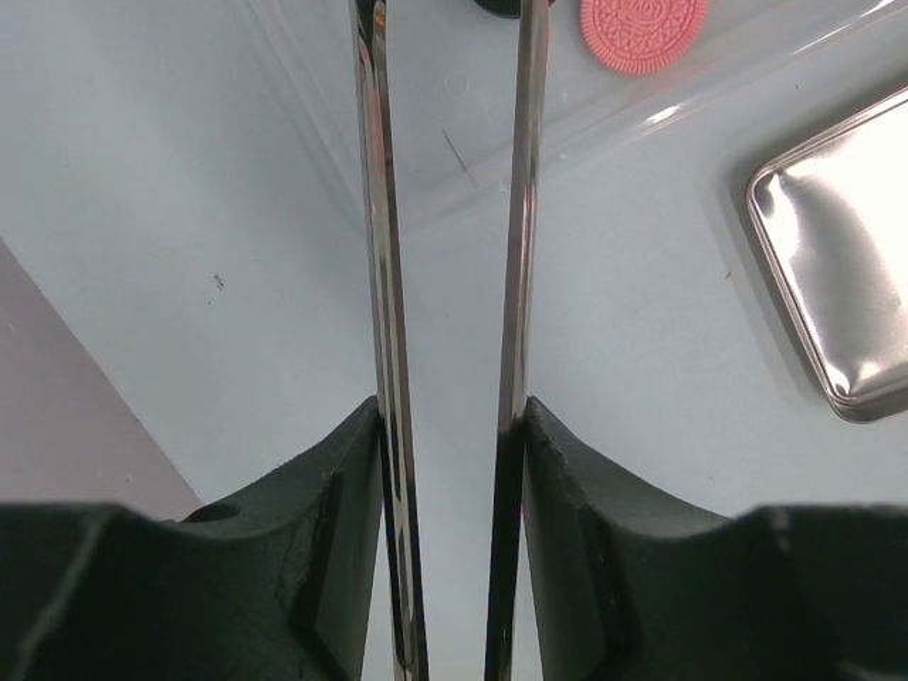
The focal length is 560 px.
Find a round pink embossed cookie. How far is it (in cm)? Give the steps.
Position in the image: (634, 36)
Edges: (583, 37), (695, 37)
Size in the image = 695 - 583 = 112 px
Actual size: about 4.0 cm
Distance = focal length * actual size / size in the image = 560 * 4.0 / 112 = 20.0 cm
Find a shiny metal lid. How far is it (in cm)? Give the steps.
Position in the image: (827, 205)
Edges: (827, 131), (827, 396)
Size in the image = 396 - 131 = 265 px
Actual size: about 10.8 cm
Distance = focal length * actual size / size in the image = 560 * 10.8 / 265 = 22.8 cm
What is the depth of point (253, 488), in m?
0.088
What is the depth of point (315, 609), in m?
0.076
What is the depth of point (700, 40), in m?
0.203
